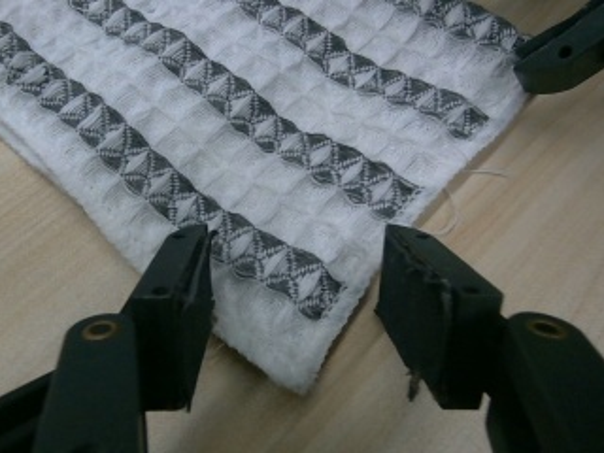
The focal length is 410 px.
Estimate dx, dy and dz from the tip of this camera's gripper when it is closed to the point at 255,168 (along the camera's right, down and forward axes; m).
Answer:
(-0.013, -0.023, 0.004)

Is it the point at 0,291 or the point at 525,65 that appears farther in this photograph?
the point at 525,65

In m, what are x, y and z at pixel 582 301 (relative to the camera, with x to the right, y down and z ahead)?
(0.073, 0.019, 0.113)

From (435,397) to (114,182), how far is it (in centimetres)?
9.6

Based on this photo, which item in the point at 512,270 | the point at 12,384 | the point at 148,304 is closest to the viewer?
the point at 148,304

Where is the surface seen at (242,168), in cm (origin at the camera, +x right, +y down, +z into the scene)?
(-1.7, -1.7, 11.6)

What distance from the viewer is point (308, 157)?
119 mm

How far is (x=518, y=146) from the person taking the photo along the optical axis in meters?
0.13

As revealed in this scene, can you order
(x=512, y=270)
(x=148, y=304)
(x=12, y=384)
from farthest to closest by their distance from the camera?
(x=512, y=270) → (x=12, y=384) → (x=148, y=304)

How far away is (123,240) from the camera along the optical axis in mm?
106

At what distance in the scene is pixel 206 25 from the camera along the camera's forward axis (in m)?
0.14

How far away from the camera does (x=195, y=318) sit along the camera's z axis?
0.07 meters

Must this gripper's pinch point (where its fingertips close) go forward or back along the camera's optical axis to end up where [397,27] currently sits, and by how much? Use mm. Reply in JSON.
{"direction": "forward", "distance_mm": 25}

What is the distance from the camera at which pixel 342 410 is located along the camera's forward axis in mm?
96

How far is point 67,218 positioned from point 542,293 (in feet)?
0.43

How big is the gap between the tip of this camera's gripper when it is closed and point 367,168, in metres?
0.03

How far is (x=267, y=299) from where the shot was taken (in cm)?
10.0

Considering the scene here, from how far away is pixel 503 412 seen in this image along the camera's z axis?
2.53 inches

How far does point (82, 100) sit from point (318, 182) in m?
0.08

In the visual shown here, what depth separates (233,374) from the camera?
0.320ft

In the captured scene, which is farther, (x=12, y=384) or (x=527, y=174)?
(x=527, y=174)

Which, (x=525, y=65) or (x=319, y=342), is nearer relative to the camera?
(x=319, y=342)

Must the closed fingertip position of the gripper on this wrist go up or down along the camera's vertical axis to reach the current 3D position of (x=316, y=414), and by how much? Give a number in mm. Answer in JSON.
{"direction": "down", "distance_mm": 37}

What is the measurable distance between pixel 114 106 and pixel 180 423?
93mm

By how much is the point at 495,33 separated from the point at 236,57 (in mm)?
83

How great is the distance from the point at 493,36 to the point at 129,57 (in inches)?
4.62

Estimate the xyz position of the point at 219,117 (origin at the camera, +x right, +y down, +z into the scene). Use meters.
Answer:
(-0.025, -0.033, 0.122)
